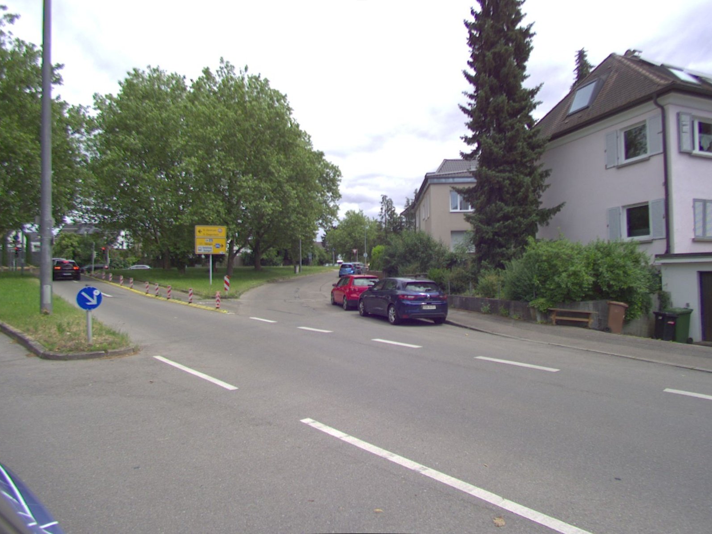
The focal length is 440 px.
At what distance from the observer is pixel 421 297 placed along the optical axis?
13.4m

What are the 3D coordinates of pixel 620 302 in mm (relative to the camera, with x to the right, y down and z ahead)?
(7787, 1014, 12926)

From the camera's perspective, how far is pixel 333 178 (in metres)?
57.5

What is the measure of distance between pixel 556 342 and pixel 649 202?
318 inches

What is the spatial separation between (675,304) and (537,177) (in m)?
6.60

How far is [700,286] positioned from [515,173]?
733 cm

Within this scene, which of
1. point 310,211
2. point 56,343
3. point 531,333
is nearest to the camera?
point 56,343

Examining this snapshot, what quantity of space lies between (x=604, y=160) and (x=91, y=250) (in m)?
82.3

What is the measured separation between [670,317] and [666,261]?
1.99 m

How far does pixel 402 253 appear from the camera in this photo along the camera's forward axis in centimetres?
2336

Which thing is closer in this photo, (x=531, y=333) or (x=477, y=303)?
(x=531, y=333)

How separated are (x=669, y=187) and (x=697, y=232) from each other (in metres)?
1.82

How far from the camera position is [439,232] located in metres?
30.8

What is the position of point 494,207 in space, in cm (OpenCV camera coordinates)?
(558, -232, 1770)

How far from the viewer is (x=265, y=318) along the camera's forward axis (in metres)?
15.3

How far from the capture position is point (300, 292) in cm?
3097

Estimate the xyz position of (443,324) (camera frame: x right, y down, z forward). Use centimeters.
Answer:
(282, 179, 1420)

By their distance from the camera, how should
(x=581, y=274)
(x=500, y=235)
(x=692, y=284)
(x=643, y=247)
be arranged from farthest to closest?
(x=500, y=235), (x=643, y=247), (x=692, y=284), (x=581, y=274)

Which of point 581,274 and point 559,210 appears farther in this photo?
point 559,210

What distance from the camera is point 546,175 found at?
18.4 metres

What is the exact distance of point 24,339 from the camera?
8.52m

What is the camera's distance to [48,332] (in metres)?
8.70

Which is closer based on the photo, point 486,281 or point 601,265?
point 601,265
